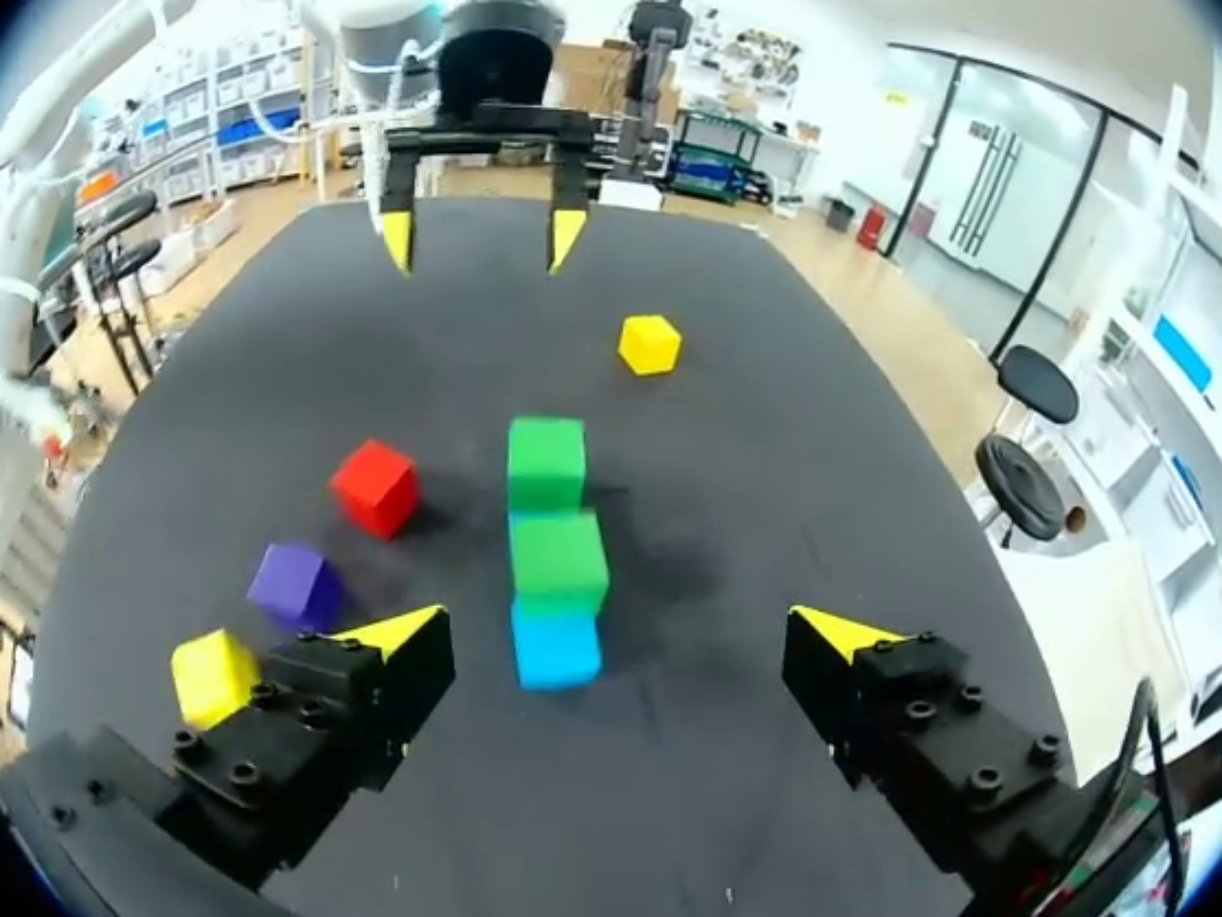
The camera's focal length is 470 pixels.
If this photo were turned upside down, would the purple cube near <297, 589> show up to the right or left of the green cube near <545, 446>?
right
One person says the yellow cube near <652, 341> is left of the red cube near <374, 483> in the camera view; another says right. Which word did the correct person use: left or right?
right
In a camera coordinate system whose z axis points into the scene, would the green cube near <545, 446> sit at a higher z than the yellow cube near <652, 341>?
no
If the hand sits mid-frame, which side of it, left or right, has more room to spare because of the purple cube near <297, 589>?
right
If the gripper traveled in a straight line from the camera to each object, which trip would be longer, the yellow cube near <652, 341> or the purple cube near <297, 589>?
the yellow cube
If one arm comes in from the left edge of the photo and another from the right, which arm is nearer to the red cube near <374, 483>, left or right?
left
